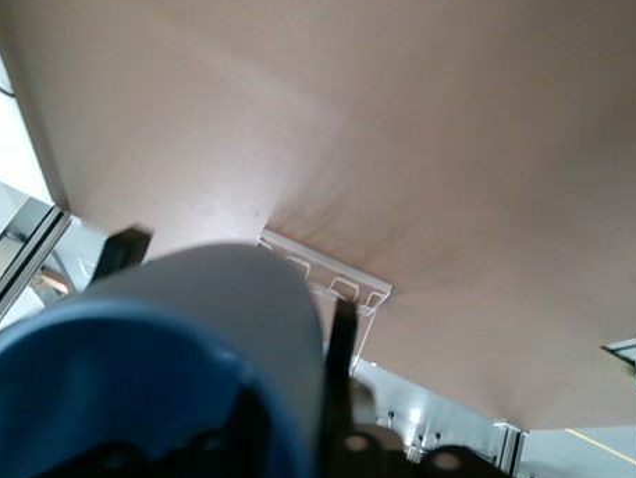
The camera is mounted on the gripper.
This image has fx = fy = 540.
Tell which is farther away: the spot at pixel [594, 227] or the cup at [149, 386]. the spot at pixel [594, 227]
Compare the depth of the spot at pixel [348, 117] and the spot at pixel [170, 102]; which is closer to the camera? the spot at pixel [348, 117]
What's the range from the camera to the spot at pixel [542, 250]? 617 mm
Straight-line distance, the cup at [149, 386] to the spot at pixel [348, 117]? 405 mm
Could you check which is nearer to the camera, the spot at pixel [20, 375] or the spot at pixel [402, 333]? the spot at pixel [20, 375]
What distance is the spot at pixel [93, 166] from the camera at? 911 mm
